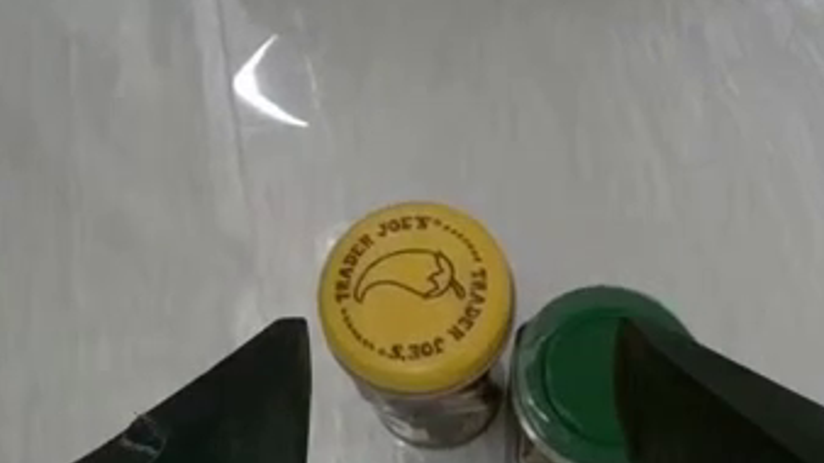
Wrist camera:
(1) Range to the yellow lid (centimetres)?
Solution: Roughly 19.7 cm
(2) Determine whether the gripper is lined up with the yellow lid to a tolerance of 1.1 cm. Write 1 for yes and 0 for no.
Solution: 0
